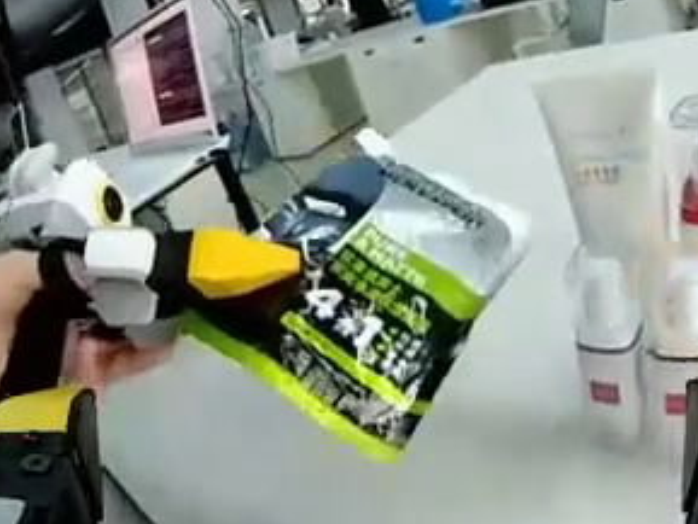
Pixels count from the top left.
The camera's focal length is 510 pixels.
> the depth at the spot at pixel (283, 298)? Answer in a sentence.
The estimated depth of the spot at pixel (283, 298) from the camera is 22 centimetres.
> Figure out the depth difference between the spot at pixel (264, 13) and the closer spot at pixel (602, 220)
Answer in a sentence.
From the camera, the spot at pixel (264, 13) is more distant than the spot at pixel (602, 220) by 471 centimetres.
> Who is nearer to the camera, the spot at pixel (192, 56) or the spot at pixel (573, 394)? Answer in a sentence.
Of the spot at pixel (192, 56) and the spot at pixel (573, 394), the one in front from the camera's view is the spot at pixel (573, 394).
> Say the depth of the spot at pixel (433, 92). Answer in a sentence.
In camera coordinates, the spot at pixel (433, 92) has a depth of 276 centimetres.
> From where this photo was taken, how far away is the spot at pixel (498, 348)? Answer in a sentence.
Looking through the camera, the spot at pixel (498, 348) is about 35 centimetres away.
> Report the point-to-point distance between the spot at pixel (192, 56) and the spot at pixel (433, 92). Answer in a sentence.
The spot at pixel (192, 56) and the spot at pixel (433, 92) are 227 centimetres apart.
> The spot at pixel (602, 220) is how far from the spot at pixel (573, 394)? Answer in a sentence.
The distance separating the spot at pixel (573, 394) and the spot at pixel (602, 220) is roughly 12 centimetres.
